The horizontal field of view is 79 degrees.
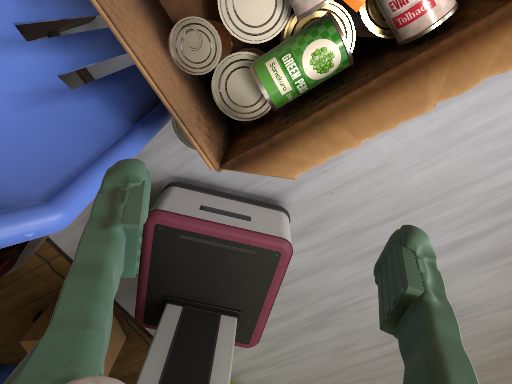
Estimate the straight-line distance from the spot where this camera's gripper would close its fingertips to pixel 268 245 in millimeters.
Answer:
660

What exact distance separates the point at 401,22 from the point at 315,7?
8.1 cm

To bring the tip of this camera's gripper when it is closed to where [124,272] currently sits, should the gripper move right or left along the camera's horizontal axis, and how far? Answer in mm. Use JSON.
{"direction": "left", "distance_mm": 48}

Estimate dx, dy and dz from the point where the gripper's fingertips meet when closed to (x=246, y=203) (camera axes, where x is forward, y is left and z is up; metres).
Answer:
(0.772, 0.033, -0.021)

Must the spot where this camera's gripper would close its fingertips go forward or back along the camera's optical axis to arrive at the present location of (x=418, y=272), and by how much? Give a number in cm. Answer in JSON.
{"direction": "back", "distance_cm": 2.7}

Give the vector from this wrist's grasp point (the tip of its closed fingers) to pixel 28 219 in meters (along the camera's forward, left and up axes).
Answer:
(0.063, 0.150, -0.005)

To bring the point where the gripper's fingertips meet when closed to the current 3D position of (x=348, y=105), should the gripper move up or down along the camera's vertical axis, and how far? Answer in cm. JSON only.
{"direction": "up", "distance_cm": 9.0}

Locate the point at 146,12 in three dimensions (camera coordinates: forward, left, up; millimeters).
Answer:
(344, 121, 198)

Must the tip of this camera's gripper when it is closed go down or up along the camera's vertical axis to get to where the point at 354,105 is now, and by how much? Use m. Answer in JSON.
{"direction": "up", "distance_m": 0.089}

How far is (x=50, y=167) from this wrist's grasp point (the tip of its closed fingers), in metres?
0.200

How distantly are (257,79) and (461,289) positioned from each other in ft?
3.967

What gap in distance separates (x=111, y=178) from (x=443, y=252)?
119.4 cm

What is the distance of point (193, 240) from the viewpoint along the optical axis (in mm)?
783

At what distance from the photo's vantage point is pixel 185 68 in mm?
349

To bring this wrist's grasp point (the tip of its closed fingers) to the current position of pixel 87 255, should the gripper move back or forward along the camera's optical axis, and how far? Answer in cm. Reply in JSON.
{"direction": "back", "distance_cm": 5.4}

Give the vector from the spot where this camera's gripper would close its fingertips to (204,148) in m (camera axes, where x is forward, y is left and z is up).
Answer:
(0.178, 0.057, 0.056)

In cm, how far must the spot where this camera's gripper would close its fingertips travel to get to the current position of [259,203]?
78.2

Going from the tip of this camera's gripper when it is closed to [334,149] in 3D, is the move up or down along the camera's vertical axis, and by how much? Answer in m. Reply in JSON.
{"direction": "up", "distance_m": 0.050}

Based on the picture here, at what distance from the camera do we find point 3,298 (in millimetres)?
1246

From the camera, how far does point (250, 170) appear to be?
0.997 ft
